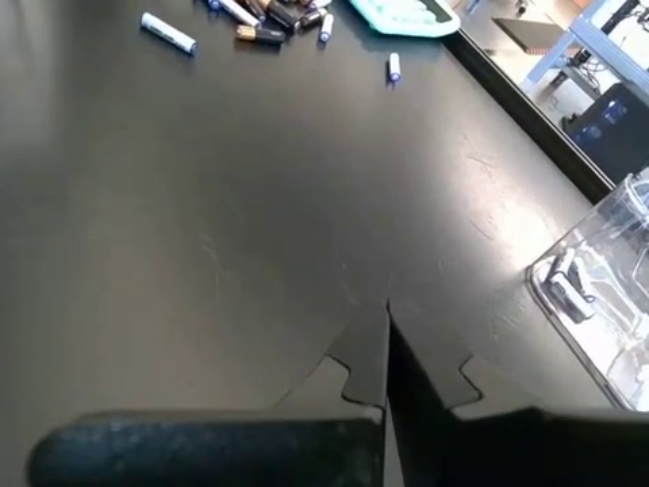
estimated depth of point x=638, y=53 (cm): 289.2
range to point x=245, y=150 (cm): 30.8
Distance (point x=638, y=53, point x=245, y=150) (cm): 363.0
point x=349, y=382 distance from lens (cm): 6.2
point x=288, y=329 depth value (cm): 24.0
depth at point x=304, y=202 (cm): 30.2
